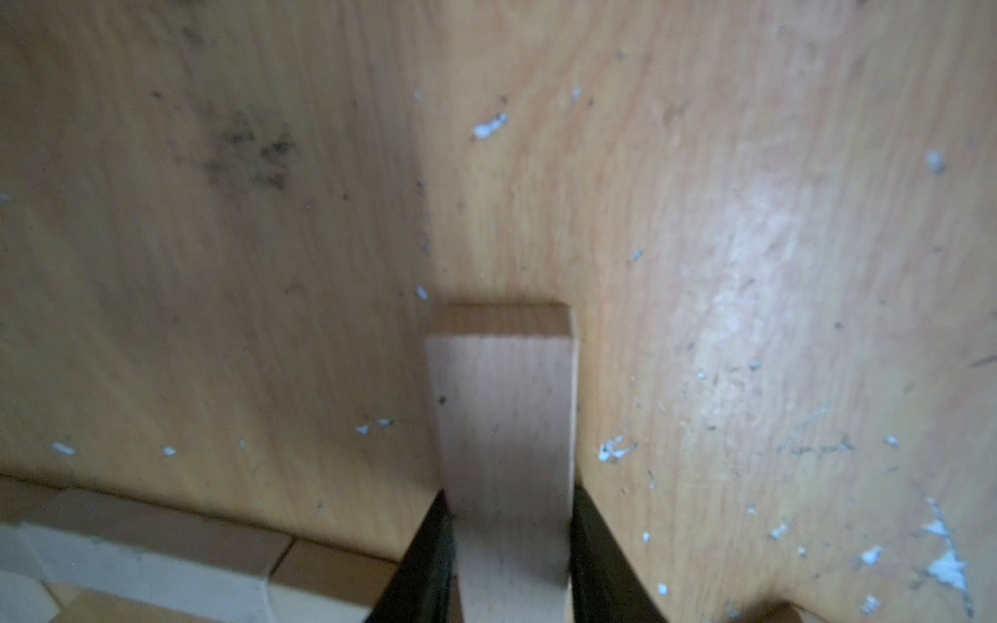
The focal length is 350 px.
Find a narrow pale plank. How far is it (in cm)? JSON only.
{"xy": [517, 561], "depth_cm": 8.4}
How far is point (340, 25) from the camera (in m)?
0.061
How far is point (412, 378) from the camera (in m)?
0.087
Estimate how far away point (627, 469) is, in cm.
8.8
